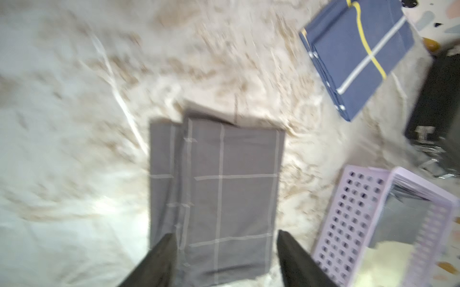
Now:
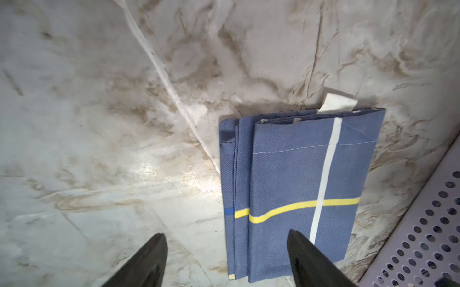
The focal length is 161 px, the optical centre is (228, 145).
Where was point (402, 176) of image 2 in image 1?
[309, 204]
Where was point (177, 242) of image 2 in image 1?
[126, 256]
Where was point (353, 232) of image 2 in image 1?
hidden
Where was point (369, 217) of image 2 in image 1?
hidden
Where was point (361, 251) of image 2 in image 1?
hidden
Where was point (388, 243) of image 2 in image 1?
hidden
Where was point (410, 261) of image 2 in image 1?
hidden
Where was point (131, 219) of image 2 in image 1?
[88, 232]
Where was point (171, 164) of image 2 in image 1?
[130, 185]
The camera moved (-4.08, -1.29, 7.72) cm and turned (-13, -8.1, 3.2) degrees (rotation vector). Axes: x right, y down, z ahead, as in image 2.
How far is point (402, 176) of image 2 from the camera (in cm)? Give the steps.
Same point in image 1: (309, 204)
Lens distortion: small
Corrected for the turn = (309, 204) rotated by (13, 8.1, -3.2) degrees = (337, 163)
Parallax in x = 337 - 402 = -65 px
Pixels from centre = 337 - 228 = 109 px
Depth = (focal length * move right - pixels from centre * move ahead) / parallax = (161 * (-4.08) - 109 * 7.72) / (-65) = (-656.88 - 841.48) / (-65) = -1498.36 / (-65) = 23.1 cm
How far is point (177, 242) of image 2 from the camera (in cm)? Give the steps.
Same point in image 1: (126, 256)
Lens distortion: small, but non-square pixels can throw off triangulation
Depth by eye ≈ 19.4 cm
